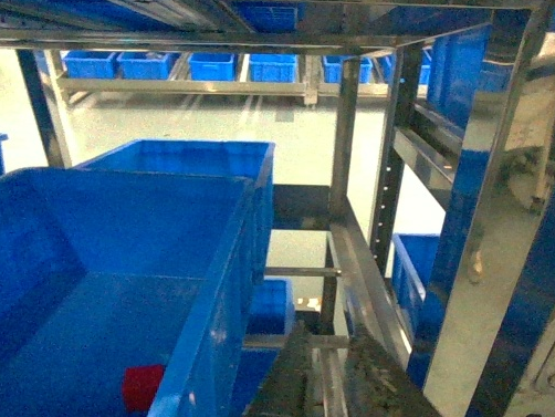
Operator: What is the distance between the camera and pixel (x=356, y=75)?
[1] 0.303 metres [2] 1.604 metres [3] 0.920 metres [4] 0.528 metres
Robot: [3]
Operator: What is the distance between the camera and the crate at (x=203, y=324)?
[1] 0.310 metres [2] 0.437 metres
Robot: [1]
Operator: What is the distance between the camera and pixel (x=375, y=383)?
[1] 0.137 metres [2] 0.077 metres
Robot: [2]
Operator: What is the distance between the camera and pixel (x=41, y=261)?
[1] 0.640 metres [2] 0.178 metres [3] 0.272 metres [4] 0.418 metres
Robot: [1]
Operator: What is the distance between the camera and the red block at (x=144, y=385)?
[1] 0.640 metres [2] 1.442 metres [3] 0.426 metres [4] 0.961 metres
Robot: [3]
